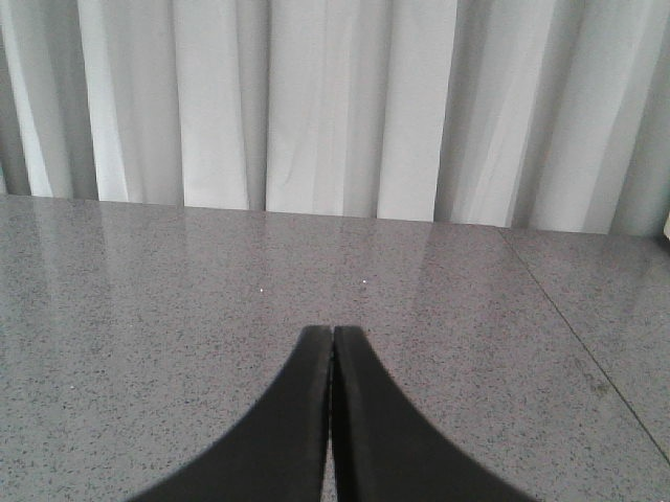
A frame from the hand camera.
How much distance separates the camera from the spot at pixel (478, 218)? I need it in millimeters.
About 828 mm from the camera.
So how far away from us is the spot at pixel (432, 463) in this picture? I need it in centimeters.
It's about 6.5 cm away.
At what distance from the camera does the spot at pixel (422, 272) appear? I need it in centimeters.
I'd estimate 68.7 cm.
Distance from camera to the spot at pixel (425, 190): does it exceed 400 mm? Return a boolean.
True
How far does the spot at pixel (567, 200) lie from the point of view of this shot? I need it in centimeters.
About 82.2 cm.
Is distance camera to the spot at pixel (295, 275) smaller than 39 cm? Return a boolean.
False
